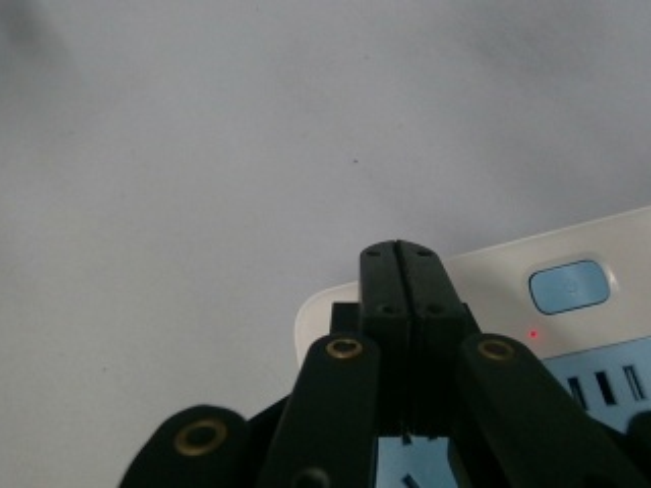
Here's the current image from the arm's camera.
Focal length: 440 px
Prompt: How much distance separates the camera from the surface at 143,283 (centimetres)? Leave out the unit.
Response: 18.3

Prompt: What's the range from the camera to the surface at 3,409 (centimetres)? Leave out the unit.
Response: 18.7

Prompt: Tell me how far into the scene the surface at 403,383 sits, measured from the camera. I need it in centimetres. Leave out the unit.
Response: 7.3

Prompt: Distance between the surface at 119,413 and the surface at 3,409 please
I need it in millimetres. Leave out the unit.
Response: 57

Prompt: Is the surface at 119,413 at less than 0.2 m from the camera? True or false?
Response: True.

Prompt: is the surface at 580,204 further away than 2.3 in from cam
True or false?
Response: True.

